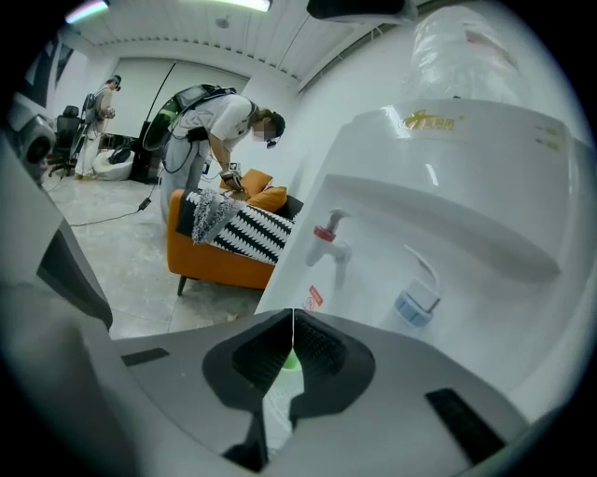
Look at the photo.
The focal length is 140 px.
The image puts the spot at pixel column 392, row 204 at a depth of 108 millimetres.
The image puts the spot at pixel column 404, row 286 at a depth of 96 millimetres.
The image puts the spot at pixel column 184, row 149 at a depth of 754 millimetres.
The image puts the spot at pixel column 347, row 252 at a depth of 165 millimetres.
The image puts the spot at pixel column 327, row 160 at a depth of 197 millimetres.
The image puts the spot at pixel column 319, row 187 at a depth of 201 millimetres.
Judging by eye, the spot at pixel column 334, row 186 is 178 millimetres from the camera.
